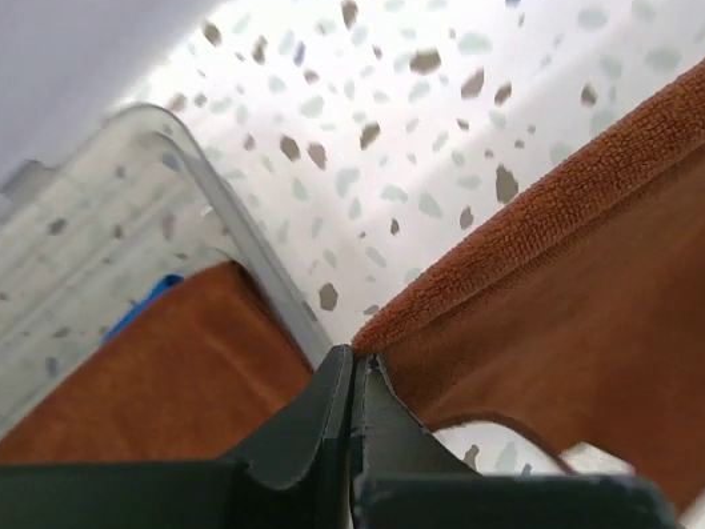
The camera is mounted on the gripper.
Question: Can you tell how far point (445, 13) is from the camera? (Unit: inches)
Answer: 13.7 in

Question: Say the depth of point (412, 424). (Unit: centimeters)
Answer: 9.0 cm

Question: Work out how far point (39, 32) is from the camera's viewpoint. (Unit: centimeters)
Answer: 39.8 cm

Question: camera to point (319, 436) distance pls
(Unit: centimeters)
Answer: 8.5 cm

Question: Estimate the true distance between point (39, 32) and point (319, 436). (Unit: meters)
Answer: 0.435 m

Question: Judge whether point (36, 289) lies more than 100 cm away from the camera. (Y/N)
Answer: N

